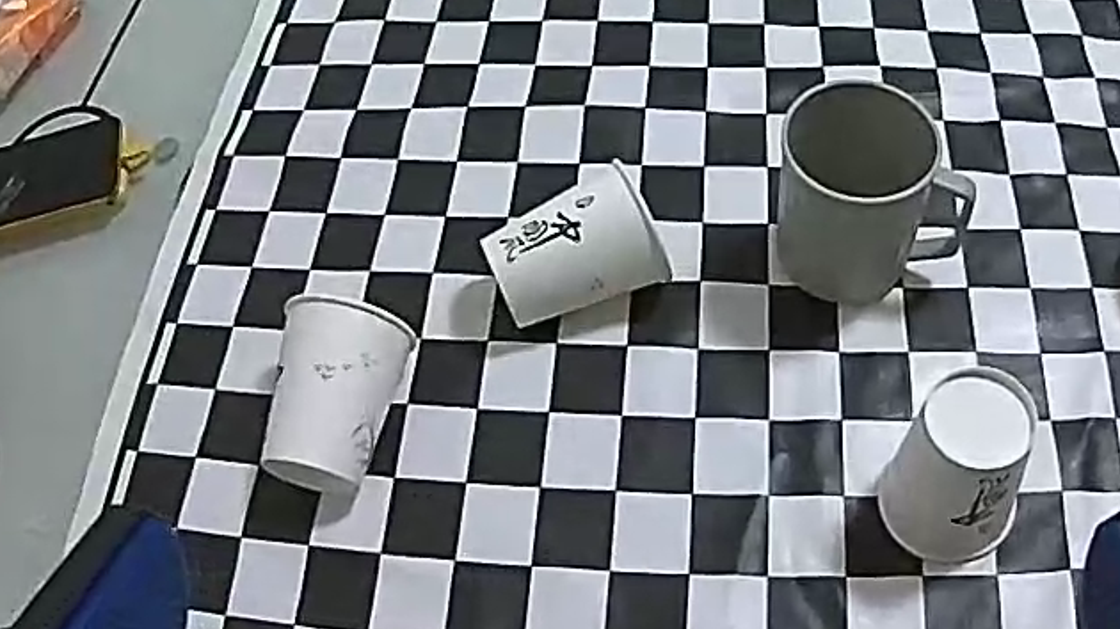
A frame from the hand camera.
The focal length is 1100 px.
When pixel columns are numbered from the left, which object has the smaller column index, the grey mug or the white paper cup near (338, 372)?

the white paper cup

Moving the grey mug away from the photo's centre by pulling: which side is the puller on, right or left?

right

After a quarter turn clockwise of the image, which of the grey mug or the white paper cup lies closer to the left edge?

the white paper cup

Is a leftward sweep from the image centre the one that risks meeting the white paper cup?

yes

